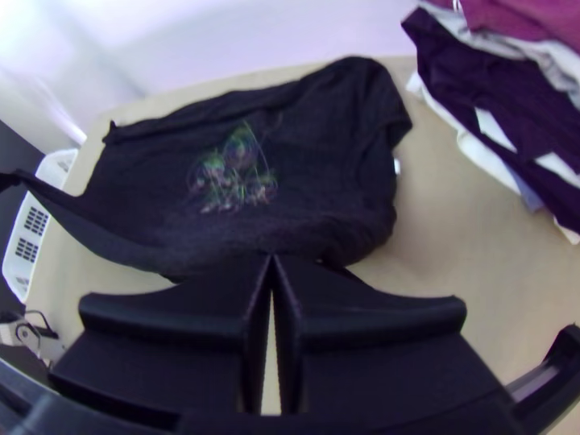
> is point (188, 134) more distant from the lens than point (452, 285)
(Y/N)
Y
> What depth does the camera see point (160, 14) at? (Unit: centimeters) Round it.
45 centimetres
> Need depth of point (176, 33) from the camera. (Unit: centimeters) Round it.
50 centimetres
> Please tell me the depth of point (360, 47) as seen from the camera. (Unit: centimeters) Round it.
48 centimetres
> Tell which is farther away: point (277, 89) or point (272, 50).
point (272, 50)
